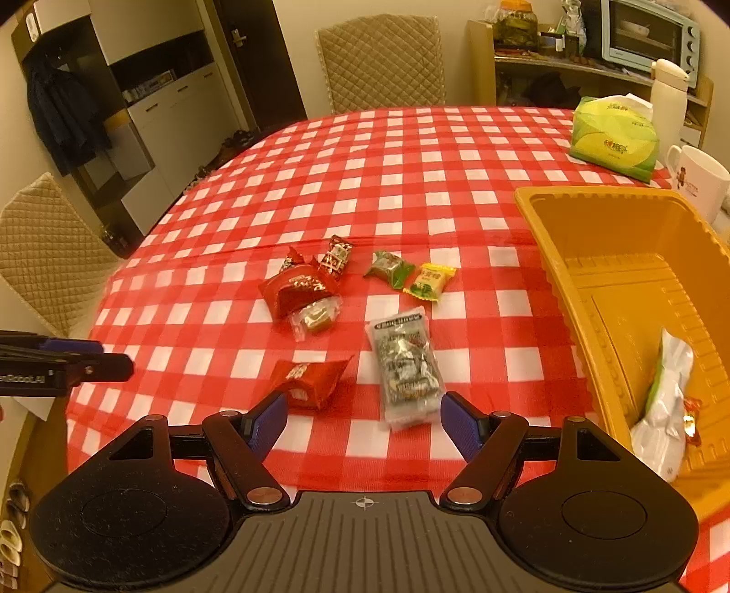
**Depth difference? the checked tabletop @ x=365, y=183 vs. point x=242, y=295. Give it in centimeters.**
9.2 cm

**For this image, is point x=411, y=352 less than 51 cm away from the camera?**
yes

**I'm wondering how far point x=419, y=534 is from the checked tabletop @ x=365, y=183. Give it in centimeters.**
43.1 cm

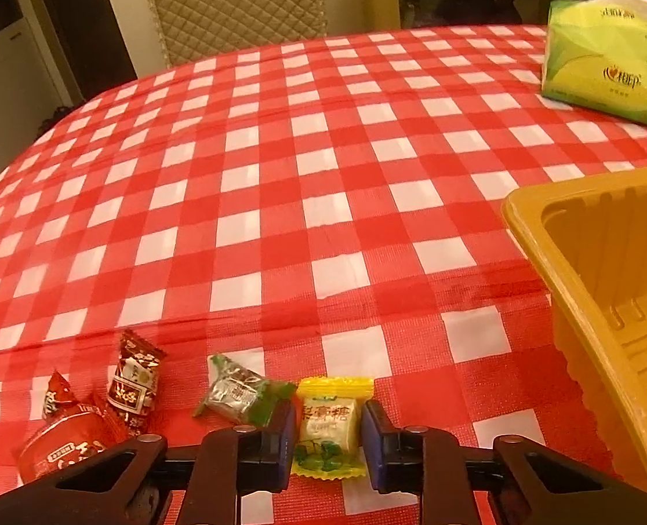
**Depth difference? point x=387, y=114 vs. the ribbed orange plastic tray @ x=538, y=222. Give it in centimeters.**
19.9 cm

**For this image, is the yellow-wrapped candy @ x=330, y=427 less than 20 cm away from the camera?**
yes

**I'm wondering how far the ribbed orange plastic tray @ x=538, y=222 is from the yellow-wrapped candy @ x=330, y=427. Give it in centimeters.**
10.1 cm

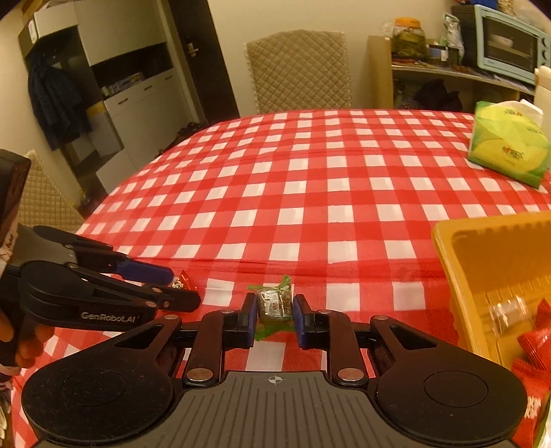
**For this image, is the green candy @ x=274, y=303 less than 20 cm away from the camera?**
yes

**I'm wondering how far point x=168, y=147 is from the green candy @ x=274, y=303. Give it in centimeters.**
278.1 cm

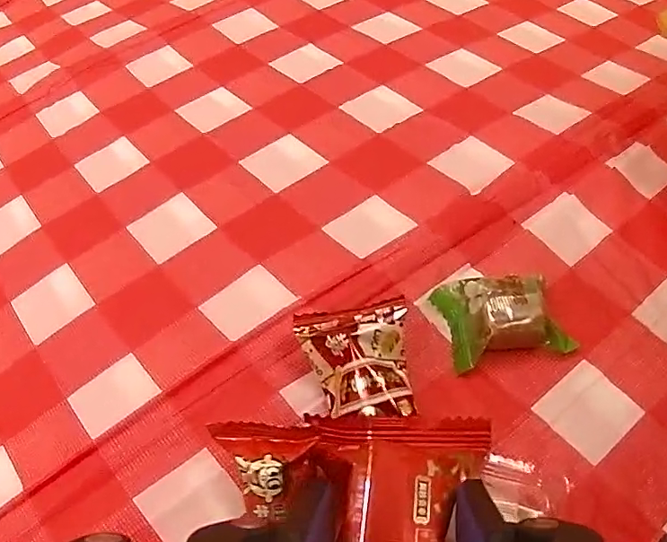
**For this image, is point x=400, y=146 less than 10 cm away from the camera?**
no

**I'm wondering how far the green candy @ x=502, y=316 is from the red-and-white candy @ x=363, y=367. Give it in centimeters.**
4.9 cm

